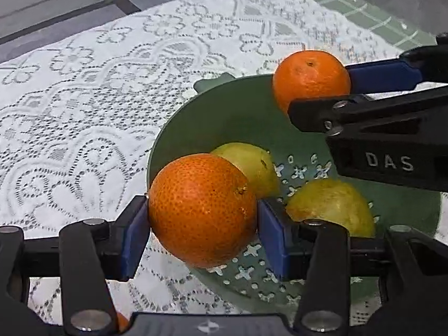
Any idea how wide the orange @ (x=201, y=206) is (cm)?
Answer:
3.9 cm.
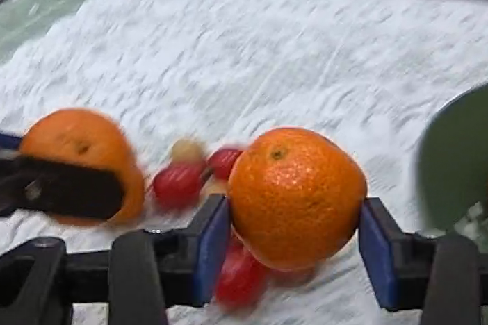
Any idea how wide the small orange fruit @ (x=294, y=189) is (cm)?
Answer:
3.9 cm.
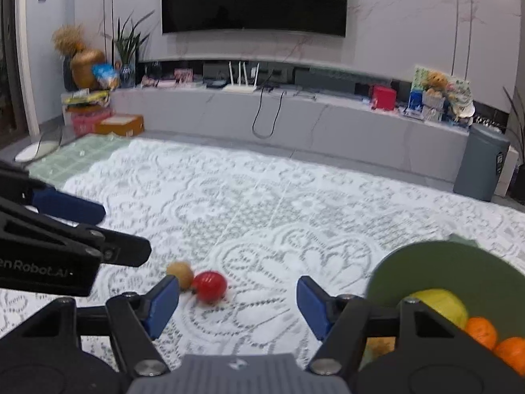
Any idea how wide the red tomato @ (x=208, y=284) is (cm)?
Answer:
3.0 cm.
